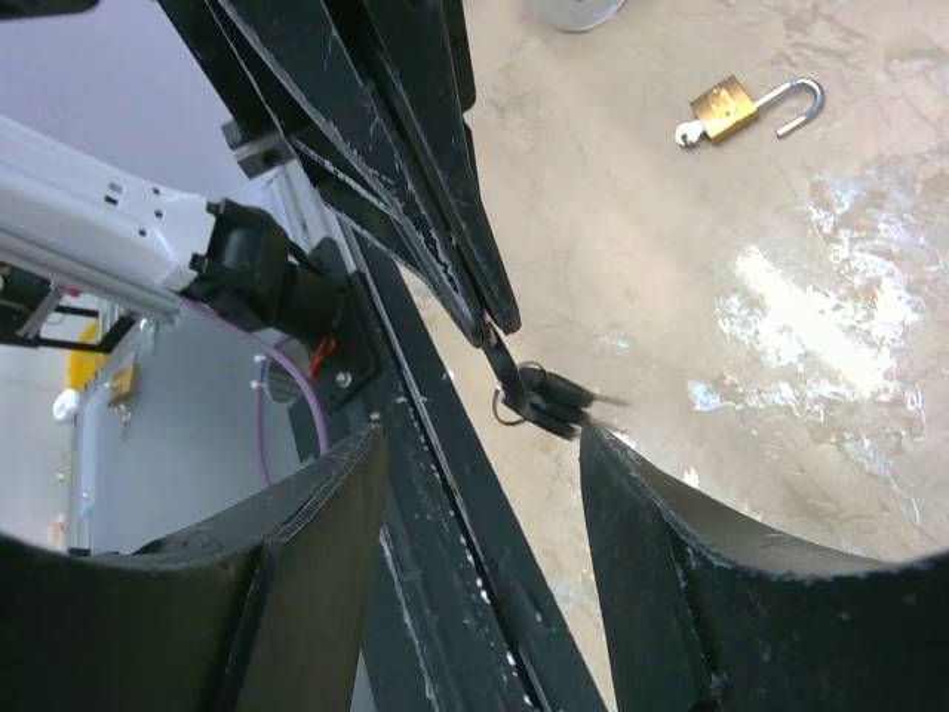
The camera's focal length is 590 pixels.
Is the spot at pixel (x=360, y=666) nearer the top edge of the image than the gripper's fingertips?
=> no
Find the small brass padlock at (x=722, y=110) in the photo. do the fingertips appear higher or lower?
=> lower
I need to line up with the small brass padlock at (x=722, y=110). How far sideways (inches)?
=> right 6.1
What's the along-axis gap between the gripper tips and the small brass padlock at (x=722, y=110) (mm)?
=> 284
